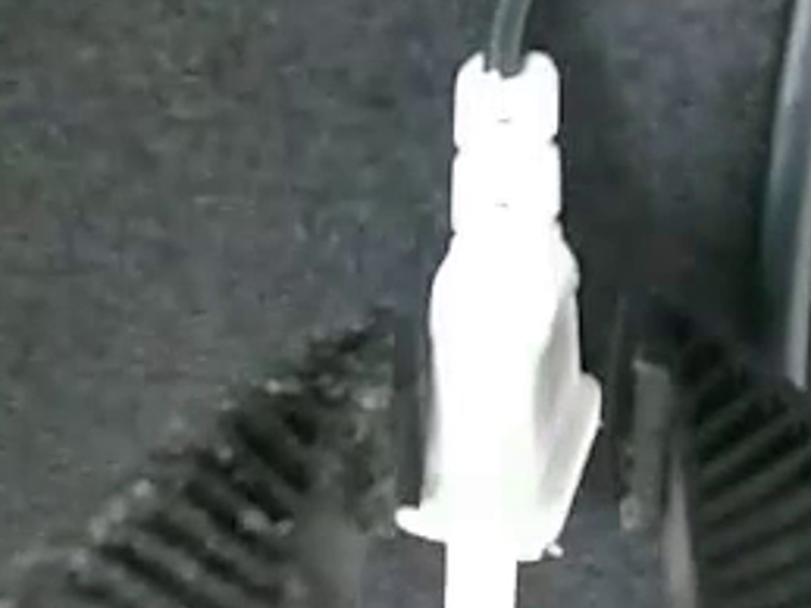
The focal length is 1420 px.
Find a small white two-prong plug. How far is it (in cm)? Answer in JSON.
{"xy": [508, 390], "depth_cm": 11.9}
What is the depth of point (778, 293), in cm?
12.7
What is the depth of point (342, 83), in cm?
12.1
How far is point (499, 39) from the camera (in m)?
0.116
